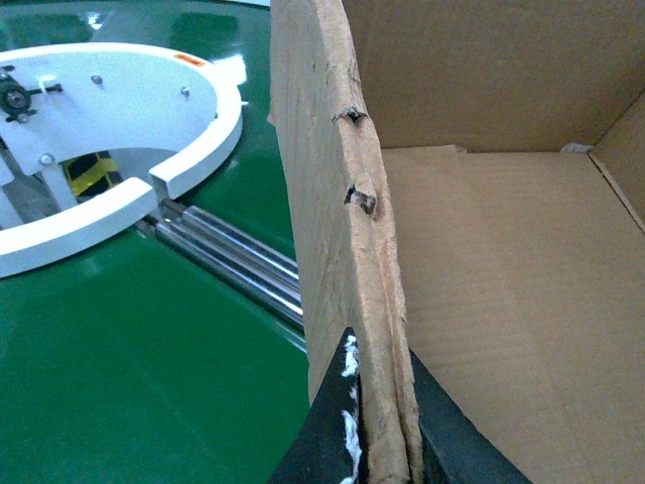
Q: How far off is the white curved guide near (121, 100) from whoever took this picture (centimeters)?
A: 88.7 centimeters
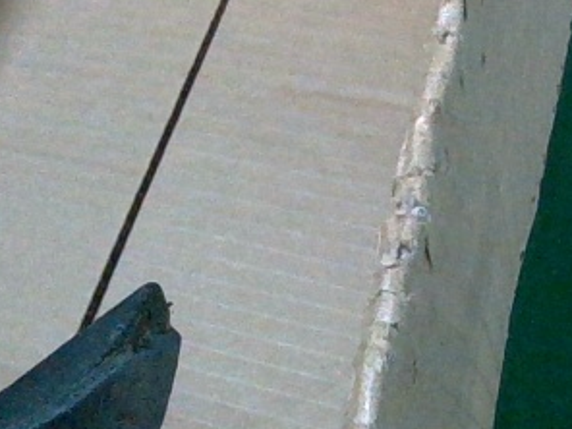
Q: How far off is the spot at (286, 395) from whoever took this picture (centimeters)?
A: 28.0 centimeters
